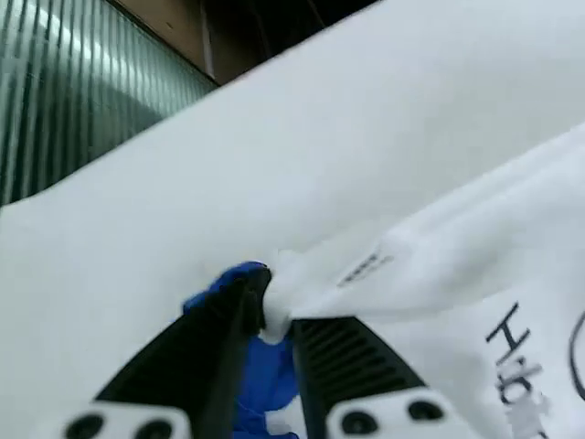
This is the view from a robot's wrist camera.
range to point [474, 96]: 26 centimeters.
farther object (point [261, 159] | point [473, 133]): Point [261, 159].
point [451, 80] observed depth: 28 centimeters.
Euclidean distance point [451, 80] to point [261, 159]: 15 centimeters.
more distant: point [17, 227] or point [357, 405]: Point [17, 227].
depth to point [1, 285]: 43 centimeters.
Euclidean point [474, 96]–point [17, 227]: 45 centimeters.
